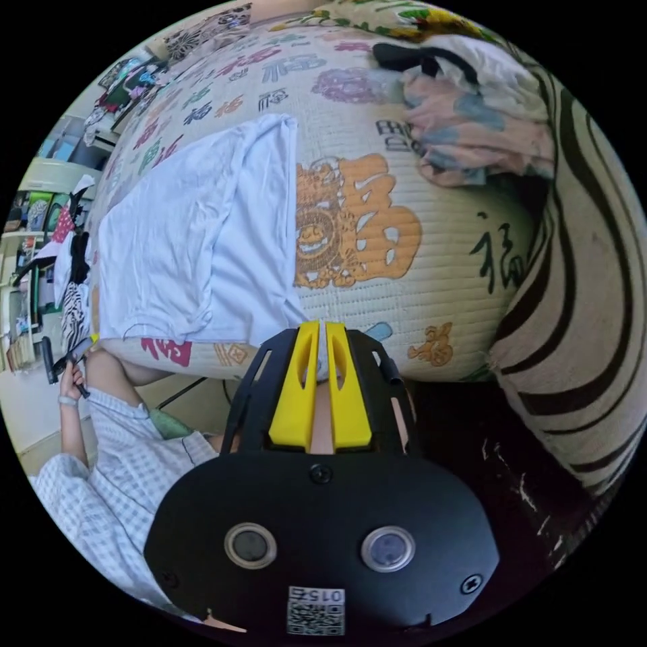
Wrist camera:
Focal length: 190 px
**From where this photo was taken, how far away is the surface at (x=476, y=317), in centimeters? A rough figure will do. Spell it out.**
eighteen centimetres

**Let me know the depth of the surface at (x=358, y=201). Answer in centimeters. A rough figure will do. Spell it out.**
eighteen centimetres

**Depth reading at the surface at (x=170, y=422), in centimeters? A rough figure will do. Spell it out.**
thirty centimetres

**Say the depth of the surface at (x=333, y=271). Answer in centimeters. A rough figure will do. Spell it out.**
twenty centimetres

